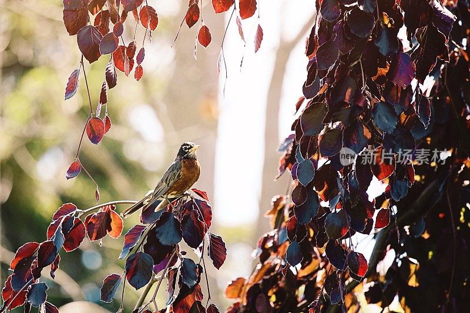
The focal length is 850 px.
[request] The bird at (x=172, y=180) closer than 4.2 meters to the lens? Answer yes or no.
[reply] yes
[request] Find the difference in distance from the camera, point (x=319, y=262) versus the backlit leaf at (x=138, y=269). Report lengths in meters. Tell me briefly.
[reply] 0.46 meters, approximately.
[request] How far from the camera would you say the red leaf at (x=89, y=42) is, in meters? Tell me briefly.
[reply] Close to 1.70 meters.
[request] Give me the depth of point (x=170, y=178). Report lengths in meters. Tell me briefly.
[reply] The camera is 2.13 meters from point (x=170, y=178).
